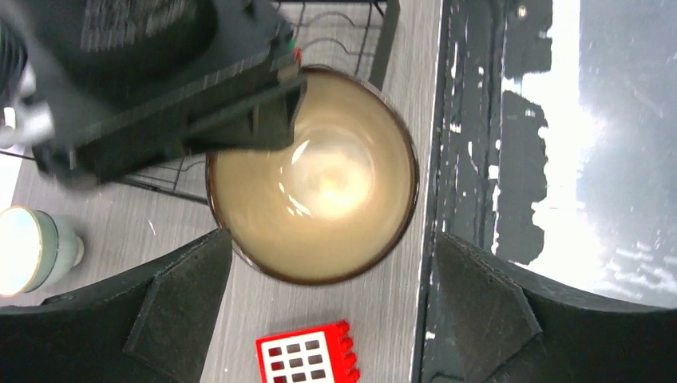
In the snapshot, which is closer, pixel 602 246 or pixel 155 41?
pixel 155 41

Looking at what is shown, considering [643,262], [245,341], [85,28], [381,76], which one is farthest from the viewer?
[245,341]

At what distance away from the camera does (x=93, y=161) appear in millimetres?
111

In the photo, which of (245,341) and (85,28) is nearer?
(85,28)

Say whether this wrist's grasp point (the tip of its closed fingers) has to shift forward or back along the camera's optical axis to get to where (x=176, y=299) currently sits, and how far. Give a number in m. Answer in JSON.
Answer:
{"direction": "back", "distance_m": 0.053}

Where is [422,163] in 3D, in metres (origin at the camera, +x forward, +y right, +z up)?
(0.378, 0.093, 0.033)

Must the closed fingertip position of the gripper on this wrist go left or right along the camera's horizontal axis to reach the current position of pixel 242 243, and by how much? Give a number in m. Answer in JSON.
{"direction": "left", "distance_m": 0.050}

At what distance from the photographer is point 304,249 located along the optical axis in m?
0.20

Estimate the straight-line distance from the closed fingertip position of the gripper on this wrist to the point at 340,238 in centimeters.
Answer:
5.1

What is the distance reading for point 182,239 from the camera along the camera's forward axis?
46.4 cm

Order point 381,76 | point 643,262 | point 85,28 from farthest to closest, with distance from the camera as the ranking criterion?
point 381,76, point 643,262, point 85,28

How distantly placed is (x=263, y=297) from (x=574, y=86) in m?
0.41

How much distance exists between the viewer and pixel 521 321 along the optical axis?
78 millimetres

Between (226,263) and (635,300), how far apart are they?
34.7cm

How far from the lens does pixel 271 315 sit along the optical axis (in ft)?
1.33

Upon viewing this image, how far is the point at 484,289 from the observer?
9.7 centimetres

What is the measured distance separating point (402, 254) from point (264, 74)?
28.2cm

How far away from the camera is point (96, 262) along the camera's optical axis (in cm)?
50.7

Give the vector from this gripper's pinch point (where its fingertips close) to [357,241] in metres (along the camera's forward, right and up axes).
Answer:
(0.042, 0.013, -0.008)

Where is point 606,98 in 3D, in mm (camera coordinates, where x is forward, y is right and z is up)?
(329, 259, 92)

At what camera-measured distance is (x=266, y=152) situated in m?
0.21

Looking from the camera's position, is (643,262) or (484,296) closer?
(484,296)

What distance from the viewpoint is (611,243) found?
308mm

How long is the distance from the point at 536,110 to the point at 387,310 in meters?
0.26

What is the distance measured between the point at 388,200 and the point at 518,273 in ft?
0.33

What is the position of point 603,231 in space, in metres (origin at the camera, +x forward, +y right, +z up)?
(0.312, 0.242, -0.035)

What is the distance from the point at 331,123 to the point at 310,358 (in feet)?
0.84
